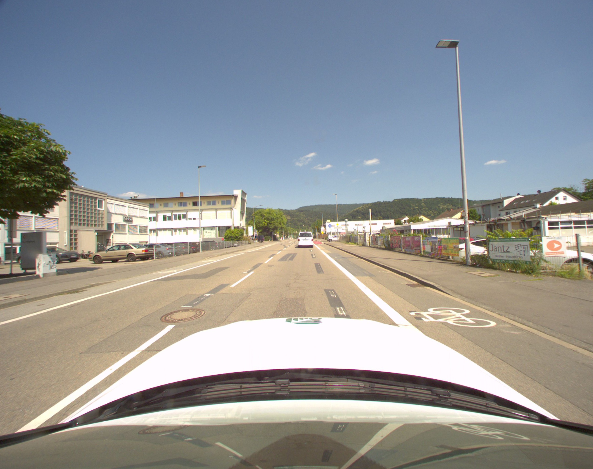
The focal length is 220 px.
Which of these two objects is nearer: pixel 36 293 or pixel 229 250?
pixel 36 293

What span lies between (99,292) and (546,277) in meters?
13.7

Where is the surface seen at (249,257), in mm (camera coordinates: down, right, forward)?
(1800, -3863, 16566)

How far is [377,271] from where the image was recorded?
9.37 meters

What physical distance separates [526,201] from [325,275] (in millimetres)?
91144

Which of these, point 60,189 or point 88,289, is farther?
point 60,189

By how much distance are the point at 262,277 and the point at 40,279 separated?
30.9ft

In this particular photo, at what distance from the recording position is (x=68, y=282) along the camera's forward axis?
8.86 m

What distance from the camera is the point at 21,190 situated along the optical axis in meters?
8.40

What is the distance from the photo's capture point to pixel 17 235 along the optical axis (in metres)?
10.5

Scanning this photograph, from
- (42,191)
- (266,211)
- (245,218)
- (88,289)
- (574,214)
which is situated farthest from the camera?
(266,211)

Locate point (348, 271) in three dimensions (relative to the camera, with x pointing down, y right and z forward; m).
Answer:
(1.59, 2.01, 9.28)

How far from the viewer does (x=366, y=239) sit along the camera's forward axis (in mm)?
23030

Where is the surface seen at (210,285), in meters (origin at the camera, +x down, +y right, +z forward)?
(1.65, -2.89, 7.14)

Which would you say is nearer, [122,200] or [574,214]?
[574,214]

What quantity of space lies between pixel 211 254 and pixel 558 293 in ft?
72.2

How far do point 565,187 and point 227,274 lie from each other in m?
111

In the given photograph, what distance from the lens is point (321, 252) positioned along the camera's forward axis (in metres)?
20.0

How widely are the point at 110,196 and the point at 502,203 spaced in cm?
10909

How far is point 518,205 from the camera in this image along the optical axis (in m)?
69.3

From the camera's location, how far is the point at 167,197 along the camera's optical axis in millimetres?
50536

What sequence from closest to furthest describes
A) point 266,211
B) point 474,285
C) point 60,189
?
1. point 474,285
2. point 60,189
3. point 266,211

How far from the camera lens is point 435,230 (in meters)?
61.7
